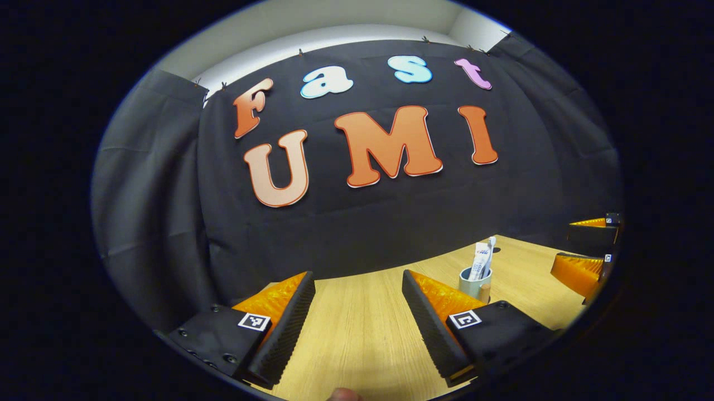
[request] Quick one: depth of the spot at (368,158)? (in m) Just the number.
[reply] 0.604
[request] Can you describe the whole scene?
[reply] A fisheye view looks past two black and orange gripper fingers onto a light wooden tabletop. A cup with white items in it stands towards the right, near another black and orange device at the edge. Behind the table, a dark cloth hangs with large decorative letters in several colours.
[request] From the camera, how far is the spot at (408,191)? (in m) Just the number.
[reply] 0.612
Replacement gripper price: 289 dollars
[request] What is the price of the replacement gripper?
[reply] 289 dollars
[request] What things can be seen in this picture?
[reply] Colourful letters on a dark cloth backdrop, a light wooden table, a cup holding white tube-like items, and black and orange gripper fingers.
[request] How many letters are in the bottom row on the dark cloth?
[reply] Three letters
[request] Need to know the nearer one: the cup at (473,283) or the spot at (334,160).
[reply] cup at (473,283)
